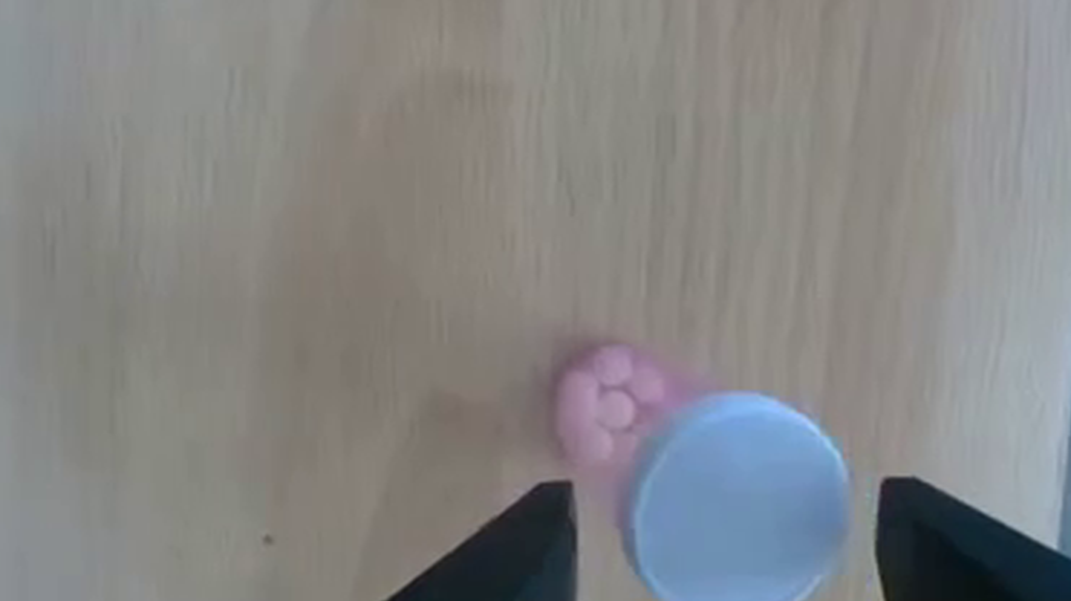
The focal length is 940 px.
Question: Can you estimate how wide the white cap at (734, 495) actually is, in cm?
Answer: Looks like 2.6 centimetres.

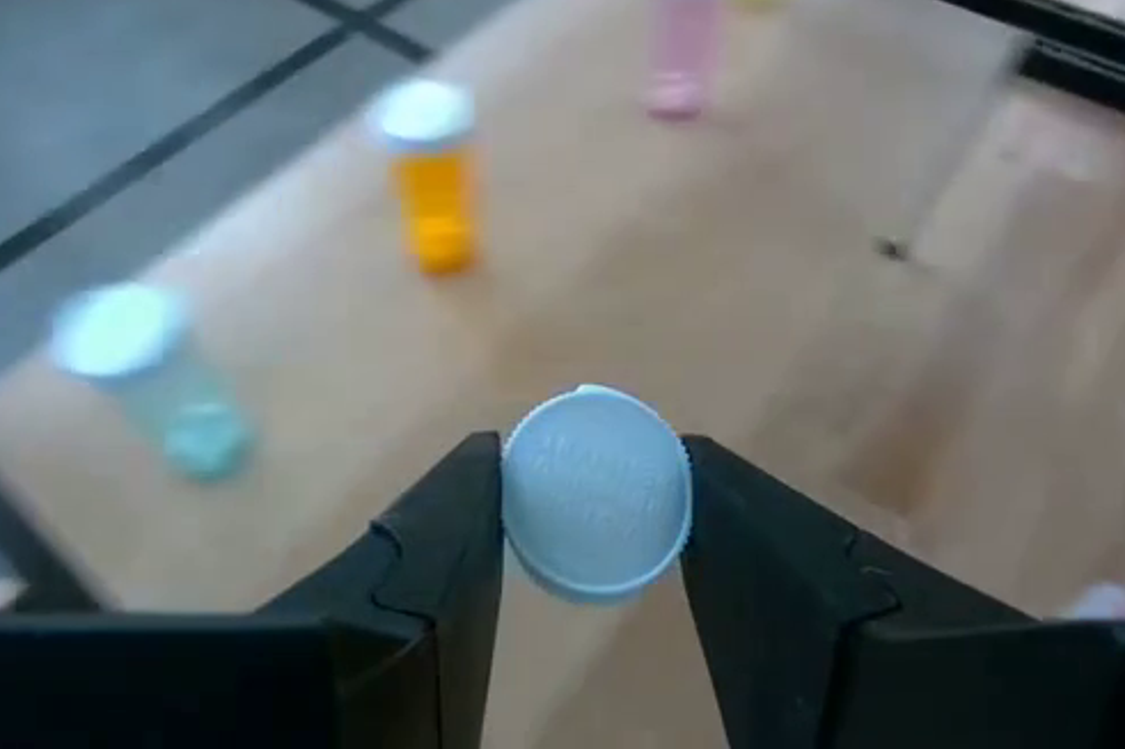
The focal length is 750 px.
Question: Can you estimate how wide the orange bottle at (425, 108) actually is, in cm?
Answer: Looks like 2.2 centimetres.

